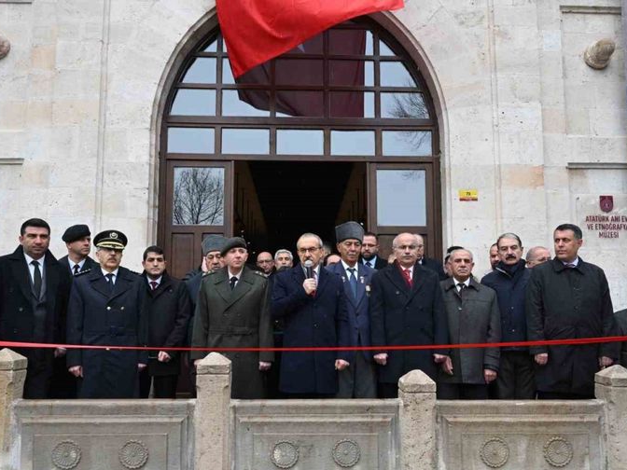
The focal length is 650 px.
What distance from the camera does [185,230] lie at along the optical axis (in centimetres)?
893

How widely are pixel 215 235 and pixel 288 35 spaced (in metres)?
2.73

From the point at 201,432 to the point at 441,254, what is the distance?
5.05m

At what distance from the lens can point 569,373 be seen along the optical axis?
5.78 metres

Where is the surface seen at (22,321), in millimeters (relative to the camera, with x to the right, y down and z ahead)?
(-2646, 786, 5949)

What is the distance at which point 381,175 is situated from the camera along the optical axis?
365 inches

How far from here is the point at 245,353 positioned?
5.81 metres

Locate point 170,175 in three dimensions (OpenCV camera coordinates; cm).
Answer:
(-199, -82, 905)

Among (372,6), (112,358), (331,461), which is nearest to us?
(331,461)

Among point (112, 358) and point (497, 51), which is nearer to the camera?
point (112, 358)

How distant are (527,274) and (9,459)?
15.9 feet

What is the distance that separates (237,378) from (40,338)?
1.86 metres

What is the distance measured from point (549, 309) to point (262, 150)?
4.73 meters

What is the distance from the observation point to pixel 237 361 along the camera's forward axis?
19.0 feet

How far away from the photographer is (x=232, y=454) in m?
4.97

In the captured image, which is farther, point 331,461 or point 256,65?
point 256,65

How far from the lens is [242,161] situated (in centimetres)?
926

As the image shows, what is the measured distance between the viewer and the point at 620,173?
8.95 meters

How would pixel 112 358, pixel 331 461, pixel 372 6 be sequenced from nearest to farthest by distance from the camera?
pixel 331 461 < pixel 112 358 < pixel 372 6

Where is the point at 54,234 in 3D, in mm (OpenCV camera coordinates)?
(-3320, -6, 8376)

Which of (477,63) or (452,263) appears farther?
(477,63)

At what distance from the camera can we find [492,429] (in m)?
4.97

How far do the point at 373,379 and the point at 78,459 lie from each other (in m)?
2.59
